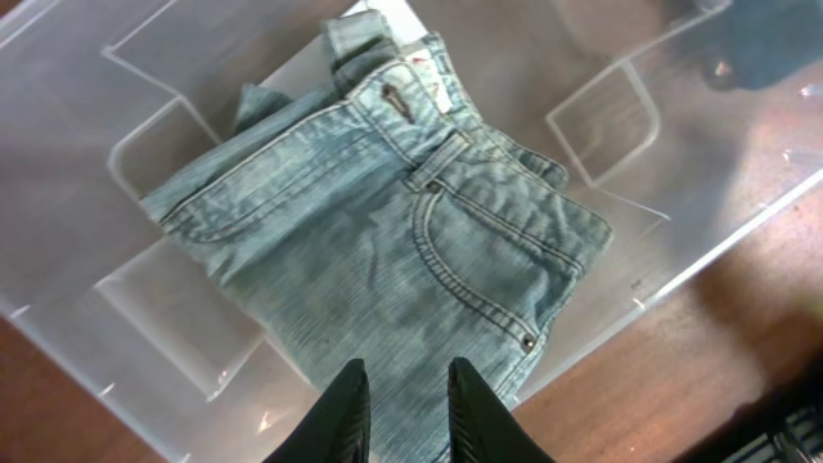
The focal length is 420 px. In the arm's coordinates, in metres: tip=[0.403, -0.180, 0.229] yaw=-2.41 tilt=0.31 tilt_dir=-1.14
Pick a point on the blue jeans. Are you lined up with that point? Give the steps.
Blue jeans: at (383, 229)
Going straight down, the gripper lands at: (386, 247)
Offset right in the picture ≈ -0.001 m
Offset up in the picture ≈ 0.011 m
Picture right, in the arm's axes = (cos(yaw), sin(yaw)) = (cos(-2.41), sin(-2.41)) = (-0.744, -0.668)
Picture up, in the arm's axes = (-sin(yaw), cos(yaw)) = (0.668, -0.744)
Move = offset right × picture right + offset up × picture up = -0.001 × (-0.744, -0.668) + 0.011 × (0.668, -0.744) = (0.008, -0.008) m
New position = tip + move = (0.403, -0.180) + (0.008, -0.008) = (0.411, -0.188) m
Length of the move = √(0.008² + (-0.008)²) = 0.011 m
Lined up (within 0.02 m)? 0.011 < 0.02, so yes
